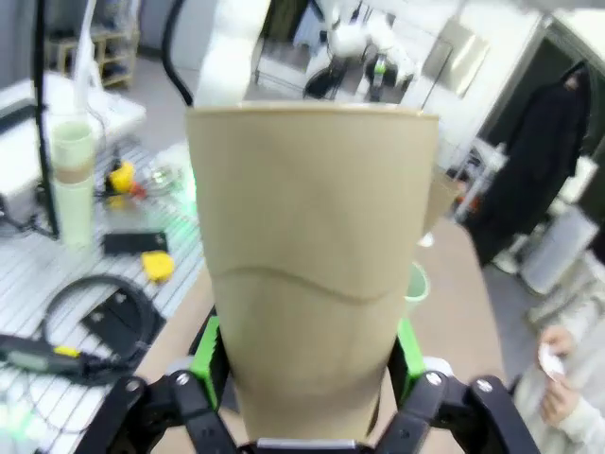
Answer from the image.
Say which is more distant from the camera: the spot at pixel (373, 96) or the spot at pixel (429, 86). the spot at pixel (429, 86)
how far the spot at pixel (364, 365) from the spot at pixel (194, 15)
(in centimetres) roughly 460.0 cm
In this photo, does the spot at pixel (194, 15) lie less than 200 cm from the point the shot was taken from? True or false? false
